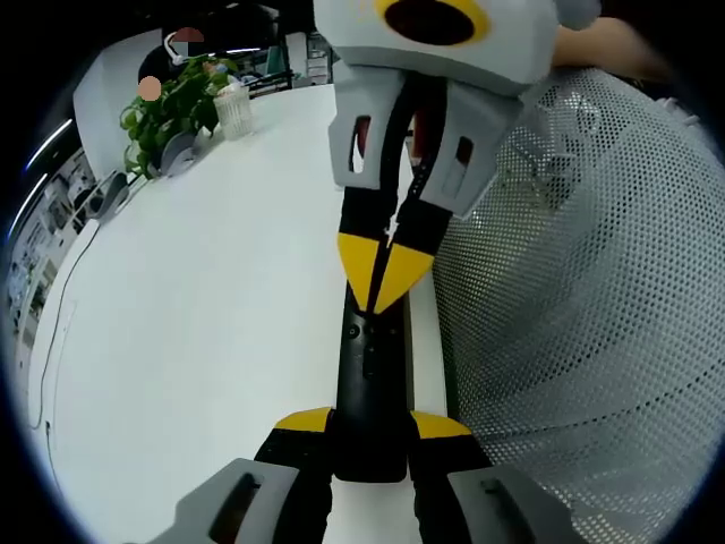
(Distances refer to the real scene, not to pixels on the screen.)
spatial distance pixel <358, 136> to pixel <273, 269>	12.8 centimeters
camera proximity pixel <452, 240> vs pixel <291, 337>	pixel <291, 337>
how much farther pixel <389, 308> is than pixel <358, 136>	5.6 centimeters
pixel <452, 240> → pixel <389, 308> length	8.8 centimeters
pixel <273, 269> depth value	18.1 centimeters
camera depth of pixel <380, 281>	12.8 centimeters
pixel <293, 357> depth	14.2 centimeters
